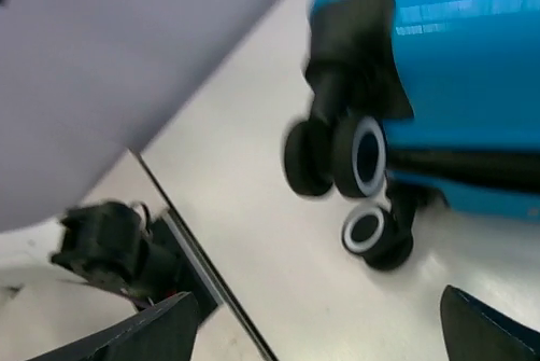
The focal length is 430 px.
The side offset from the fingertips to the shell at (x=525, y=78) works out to 11.1 cm right.
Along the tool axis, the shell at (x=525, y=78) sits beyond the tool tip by 13.6 cm.
